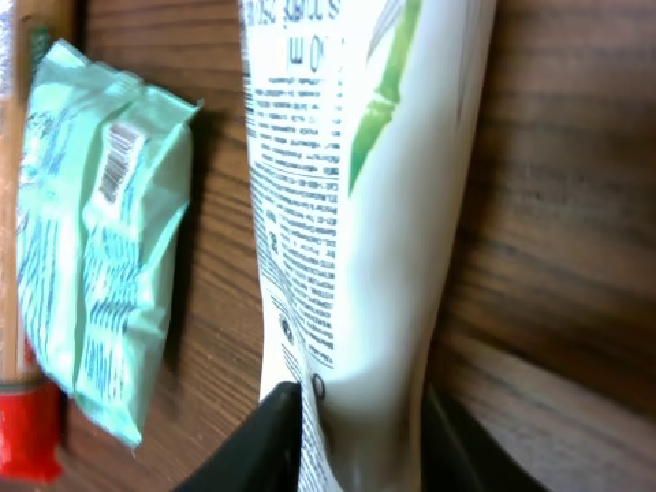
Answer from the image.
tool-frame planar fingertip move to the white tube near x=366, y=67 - 0.1 cm to the right / 6.7 cm up
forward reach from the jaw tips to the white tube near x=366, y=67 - 1.1 cm
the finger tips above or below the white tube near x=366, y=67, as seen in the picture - below
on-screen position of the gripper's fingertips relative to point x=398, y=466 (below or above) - above
